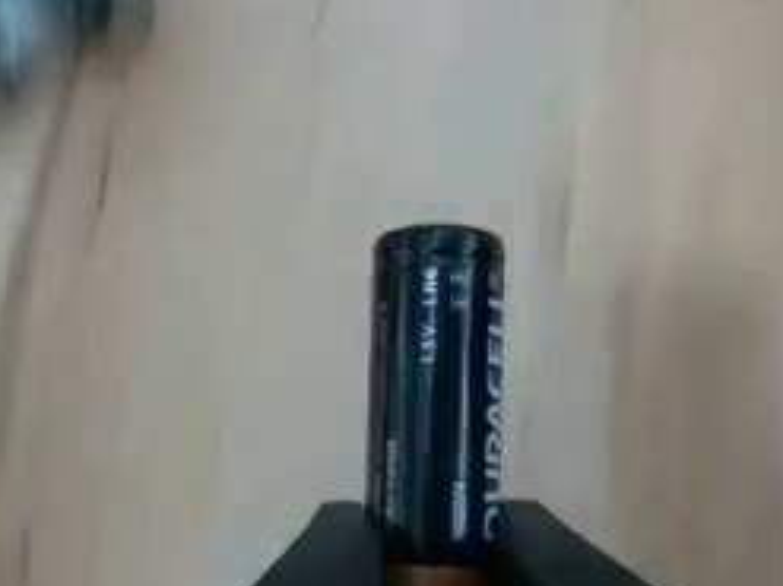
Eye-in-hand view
Input: How long is the battery at pixel (439, 264) at its longest point? Answer in cm.
Output: 3.3
Input: I need the width of the battery at pixel (439, 264). Answer in cm.
Output: 1.3
Input: i need the depth for the battery at pixel (439, 264)
Answer in cm.
Output: 10.1
